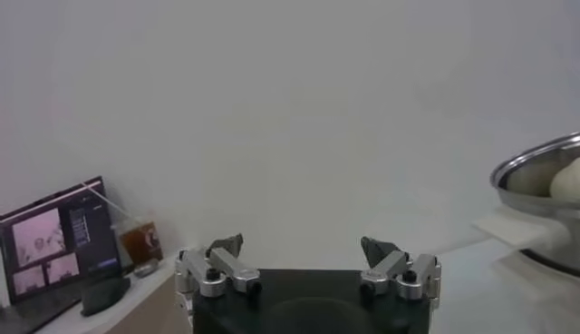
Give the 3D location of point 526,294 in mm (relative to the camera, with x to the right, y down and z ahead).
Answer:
(227, 121, 285)

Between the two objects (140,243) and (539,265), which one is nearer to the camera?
(539,265)

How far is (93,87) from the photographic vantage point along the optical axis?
2.492 feet

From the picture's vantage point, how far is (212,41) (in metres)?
0.696

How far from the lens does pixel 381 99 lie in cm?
65.5

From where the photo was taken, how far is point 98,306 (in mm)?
499

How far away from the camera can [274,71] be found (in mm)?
683

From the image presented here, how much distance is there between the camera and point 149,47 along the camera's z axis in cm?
72.2

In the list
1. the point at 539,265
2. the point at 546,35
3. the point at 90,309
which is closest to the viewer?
the point at 539,265

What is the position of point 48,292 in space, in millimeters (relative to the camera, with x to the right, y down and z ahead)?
(-636, 324, 772)

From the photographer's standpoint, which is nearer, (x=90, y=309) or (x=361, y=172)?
(x=90, y=309)

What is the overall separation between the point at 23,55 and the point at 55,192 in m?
0.369

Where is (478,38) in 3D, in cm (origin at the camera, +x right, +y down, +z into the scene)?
(38.7, -26.7, 60.9)

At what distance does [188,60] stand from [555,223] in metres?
0.726

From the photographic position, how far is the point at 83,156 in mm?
793

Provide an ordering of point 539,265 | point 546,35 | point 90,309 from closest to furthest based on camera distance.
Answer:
point 539,265 → point 90,309 → point 546,35

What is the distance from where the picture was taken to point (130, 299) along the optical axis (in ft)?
1.735

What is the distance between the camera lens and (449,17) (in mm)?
612

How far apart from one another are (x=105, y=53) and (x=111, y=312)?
0.608 metres

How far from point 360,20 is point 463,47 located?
22.2cm

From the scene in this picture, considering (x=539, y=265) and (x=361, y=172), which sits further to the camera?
(x=361, y=172)

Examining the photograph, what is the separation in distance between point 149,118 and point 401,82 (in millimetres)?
606

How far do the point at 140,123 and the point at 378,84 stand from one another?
586 millimetres
